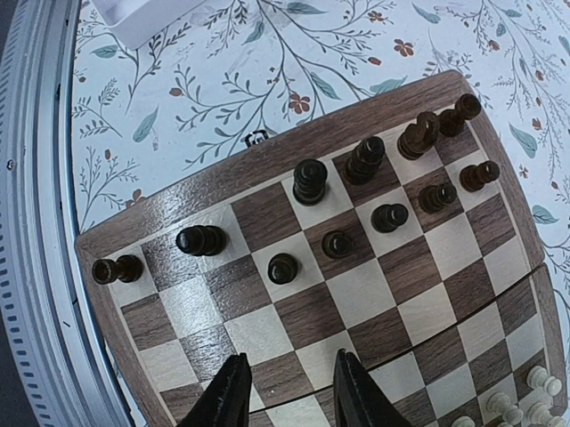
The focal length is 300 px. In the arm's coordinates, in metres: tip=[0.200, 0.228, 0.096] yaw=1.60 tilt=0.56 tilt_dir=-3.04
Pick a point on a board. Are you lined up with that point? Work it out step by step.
Board: pixel (375, 302)
Where the gripper would land: (295, 321)
Offset right in the image ≈ 0.043 m
Offset up in the image ≈ 0.009 m
Image right, in the arm's axes = (cos(yaw), sin(yaw)) = (cos(1.60), sin(1.60)) = (-0.029, 1.000)
Image up, in the arm's axes = (-sin(yaw), cos(yaw)) = (-1.000, -0.029)
Move = offset right * image right + offset up * image up = 0.043 * (-0.029, 1.000) + 0.009 * (-1.000, -0.029) = (-0.010, 0.043) m
New position = tip + move = (0.200, 0.228) + (-0.010, 0.043) = (0.190, 0.271) m
Length of the move = sqrt((-0.010)^2 + 0.043^2) = 0.044 m
Lined up (within 0.02 m)? 0.044 >= 0.02, so no
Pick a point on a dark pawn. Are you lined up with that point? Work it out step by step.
Dark pawn: pixel (127, 269)
Where the gripper would land: (295, 321)
Offset right in the image ≈ -0.093 m
Offset up in the image ≈ 0.029 m
Image right, in the arm's axes = (cos(yaw), sin(yaw)) = (cos(1.60), sin(1.60)) = (-0.029, 1.000)
Image up, in the arm's axes = (-sin(yaw), cos(yaw)) = (-1.000, -0.029)
Move = offset right * image right + offset up * image up = -0.093 * (-0.029, 1.000) + 0.029 * (-1.000, -0.029) = (-0.026, -0.094) m
New position = tip + move = (0.200, 0.228) + (-0.026, -0.094) = (0.174, 0.134) m
Length of the move = sqrt((-0.026)^2 + (-0.094)^2) = 0.098 m
Lined up (within 0.02 m)? 0.098 >= 0.02, so no
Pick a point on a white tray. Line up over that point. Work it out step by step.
White tray: pixel (134, 20)
Where the gripper would land: (295, 321)
Offset right in the image ≈ -0.117 m
Offset up in the image ≈ 0.210 m
Image right, in the arm's axes = (cos(yaw), sin(yaw)) = (cos(1.60), sin(1.60)) = (-0.029, 1.000)
Image up, in the arm's axes = (-sin(yaw), cos(yaw)) = (-1.000, -0.029)
Move = offset right * image right + offset up * image up = -0.117 * (-0.029, 1.000) + 0.210 * (-1.000, -0.029) = (-0.207, -0.123) m
New position = tip + move = (0.200, 0.228) + (-0.207, -0.123) = (-0.007, 0.105) m
Length of the move = sqrt((-0.207)^2 + (-0.123)^2) = 0.241 m
Lined up to begin with (within 0.02 m)? 0.241 >= 0.02, so no
